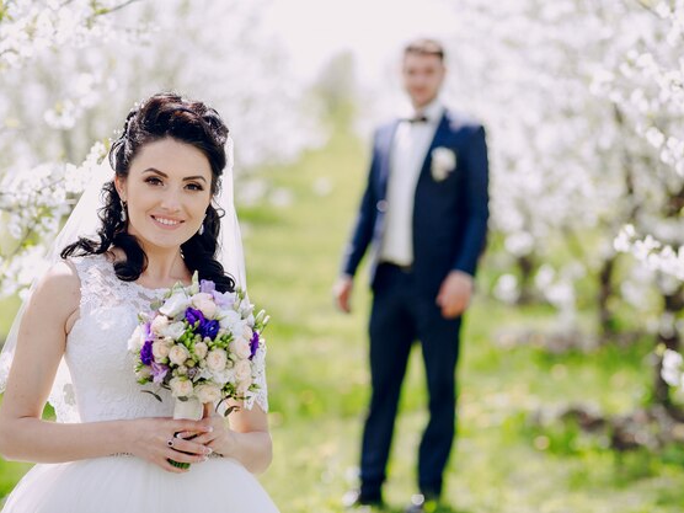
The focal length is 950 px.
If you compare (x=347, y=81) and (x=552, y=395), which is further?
(x=347, y=81)

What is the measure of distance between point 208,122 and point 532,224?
8.74m

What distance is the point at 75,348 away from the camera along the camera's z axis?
2819 mm

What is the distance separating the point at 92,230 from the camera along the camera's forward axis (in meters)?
3.21

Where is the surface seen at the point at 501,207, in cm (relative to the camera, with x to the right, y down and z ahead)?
(200, -62, 1193)

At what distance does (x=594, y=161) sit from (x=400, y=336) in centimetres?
375

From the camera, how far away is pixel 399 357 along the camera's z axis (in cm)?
558

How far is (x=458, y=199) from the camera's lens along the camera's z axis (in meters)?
5.49

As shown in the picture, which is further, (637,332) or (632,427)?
(637,332)

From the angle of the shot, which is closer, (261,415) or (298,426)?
(261,415)

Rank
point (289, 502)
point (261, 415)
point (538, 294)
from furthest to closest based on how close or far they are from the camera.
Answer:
point (538, 294) → point (289, 502) → point (261, 415)

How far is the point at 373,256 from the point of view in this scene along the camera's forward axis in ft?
18.5

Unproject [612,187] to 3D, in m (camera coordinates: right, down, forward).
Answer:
(2.39, -0.61, 8.40)

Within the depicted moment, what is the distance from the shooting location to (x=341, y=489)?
5906 mm

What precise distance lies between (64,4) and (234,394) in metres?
1.81

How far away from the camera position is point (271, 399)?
26.0 feet

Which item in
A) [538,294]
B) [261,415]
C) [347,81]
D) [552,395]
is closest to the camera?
[261,415]

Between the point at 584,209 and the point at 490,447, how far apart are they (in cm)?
330

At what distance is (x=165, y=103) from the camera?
118 inches

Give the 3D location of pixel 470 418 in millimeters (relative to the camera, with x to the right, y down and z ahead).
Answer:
(1017, 1285, 7518)

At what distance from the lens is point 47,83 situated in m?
9.36

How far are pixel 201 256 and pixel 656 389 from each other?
4.99m

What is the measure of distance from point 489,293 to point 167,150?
34.3 feet
